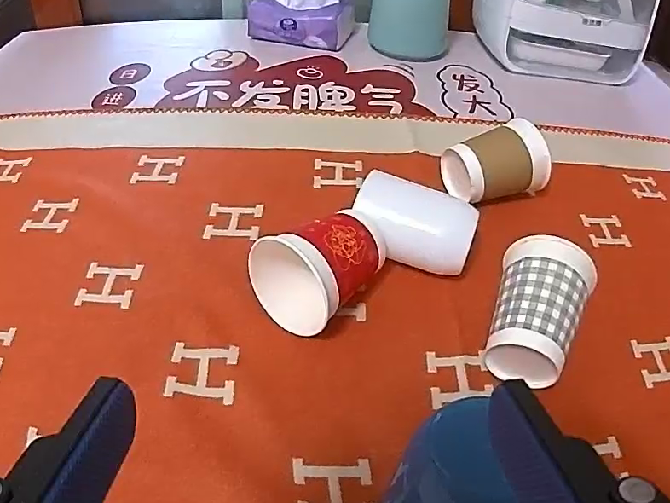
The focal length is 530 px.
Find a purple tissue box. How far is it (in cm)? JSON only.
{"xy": [325, 28], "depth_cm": 70.7}
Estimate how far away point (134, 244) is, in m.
0.430
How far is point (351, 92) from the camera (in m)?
0.636
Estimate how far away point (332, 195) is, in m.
0.486
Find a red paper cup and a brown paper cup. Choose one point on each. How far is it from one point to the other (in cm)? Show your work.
Red paper cup: pixel (306, 271), depth ≈ 34.8 cm
Brown paper cup: pixel (505, 159), depth ≈ 45.2 cm
Gap in the image plane ≈ 20.1 cm
Depth gap = 45.2 − 34.8 = 10.4 cm
Straight-line distance = √(gap in the image plane² + depth gap²) = √(20.1² + 10.4²) = 22.6 cm
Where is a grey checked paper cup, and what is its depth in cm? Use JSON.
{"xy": [547, 286], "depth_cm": 32.7}
